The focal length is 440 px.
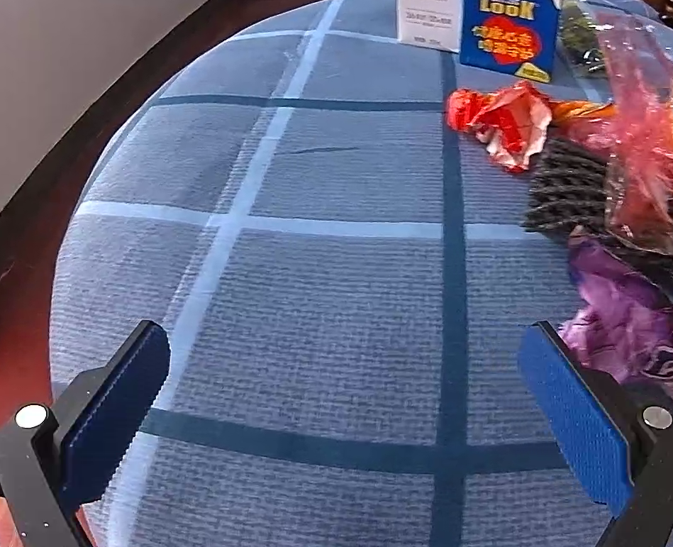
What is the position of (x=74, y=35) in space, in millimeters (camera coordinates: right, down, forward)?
(-928, -786, 1156)

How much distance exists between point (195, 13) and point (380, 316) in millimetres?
2173

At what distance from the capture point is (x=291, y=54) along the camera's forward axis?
0.305 m

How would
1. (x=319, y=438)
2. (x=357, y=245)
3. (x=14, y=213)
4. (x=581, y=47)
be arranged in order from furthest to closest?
1. (x=14, y=213)
2. (x=581, y=47)
3. (x=357, y=245)
4. (x=319, y=438)

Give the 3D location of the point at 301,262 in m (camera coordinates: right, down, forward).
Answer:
(-0.015, -0.005, 0.191)

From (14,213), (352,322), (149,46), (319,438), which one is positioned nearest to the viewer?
(319,438)

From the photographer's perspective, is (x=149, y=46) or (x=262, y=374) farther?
(x=149, y=46)

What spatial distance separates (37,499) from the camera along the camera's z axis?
0.157 ft

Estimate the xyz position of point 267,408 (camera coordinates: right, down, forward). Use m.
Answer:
(-0.024, 0.048, 0.150)

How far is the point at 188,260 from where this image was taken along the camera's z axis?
0.630 feet

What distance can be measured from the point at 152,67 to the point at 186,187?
1743 mm

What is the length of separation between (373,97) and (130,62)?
5.442 feet

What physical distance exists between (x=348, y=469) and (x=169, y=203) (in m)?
0.157

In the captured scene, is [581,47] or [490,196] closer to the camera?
[490,196]

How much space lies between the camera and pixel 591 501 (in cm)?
11.5

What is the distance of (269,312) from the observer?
176 millimetres

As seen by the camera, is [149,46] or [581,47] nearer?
[581,47]

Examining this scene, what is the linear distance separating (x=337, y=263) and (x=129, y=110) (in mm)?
1611

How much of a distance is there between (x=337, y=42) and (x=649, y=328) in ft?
0.987

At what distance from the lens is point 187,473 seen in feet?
0.437

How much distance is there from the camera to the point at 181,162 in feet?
0.770

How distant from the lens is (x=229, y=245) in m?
0.198

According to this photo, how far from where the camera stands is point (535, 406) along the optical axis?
0.143 metres
